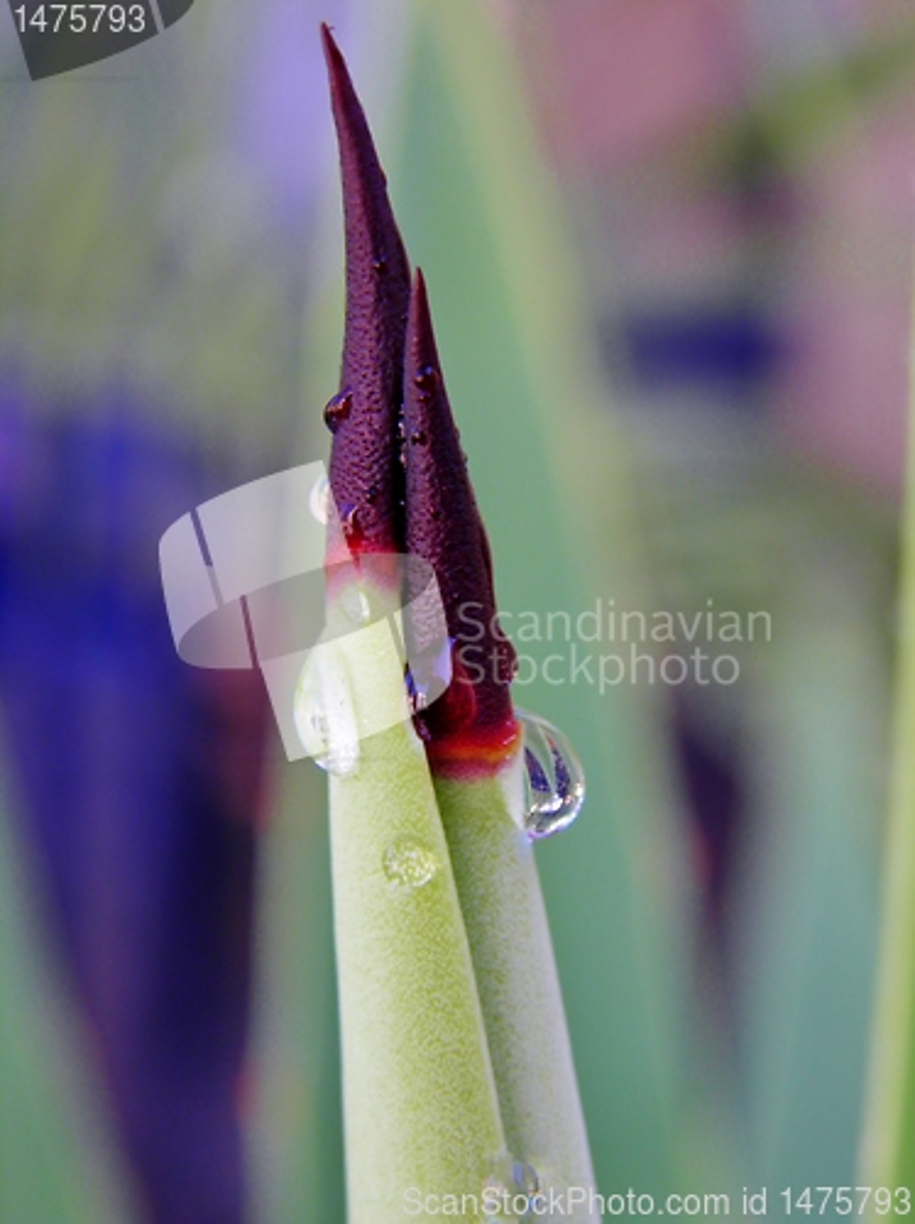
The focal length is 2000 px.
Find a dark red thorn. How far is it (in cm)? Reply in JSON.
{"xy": [365, 334], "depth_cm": 4.4}
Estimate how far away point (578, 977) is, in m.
0.068
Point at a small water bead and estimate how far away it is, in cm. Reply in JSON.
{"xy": [549, 779], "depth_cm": 5.2}
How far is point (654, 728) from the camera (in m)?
0.076
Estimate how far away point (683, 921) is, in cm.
7.2
